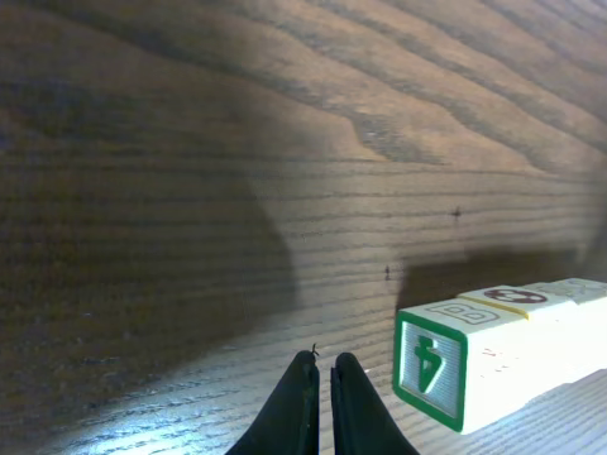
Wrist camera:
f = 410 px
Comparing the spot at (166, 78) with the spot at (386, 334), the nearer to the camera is the spot at (166, 78).
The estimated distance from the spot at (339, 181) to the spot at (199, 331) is 0.056 m.
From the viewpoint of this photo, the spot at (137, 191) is 0.091 m away.
